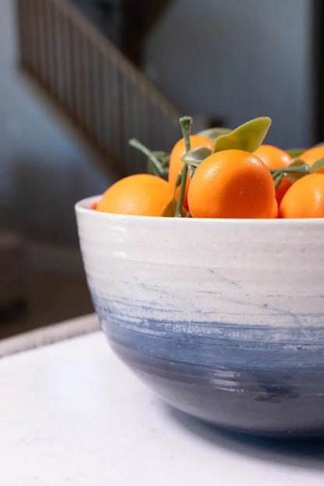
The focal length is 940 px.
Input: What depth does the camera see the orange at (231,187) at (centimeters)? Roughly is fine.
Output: 67 cm.
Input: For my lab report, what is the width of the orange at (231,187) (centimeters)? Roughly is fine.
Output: 6 cm.
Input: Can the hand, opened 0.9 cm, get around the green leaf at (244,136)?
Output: No.
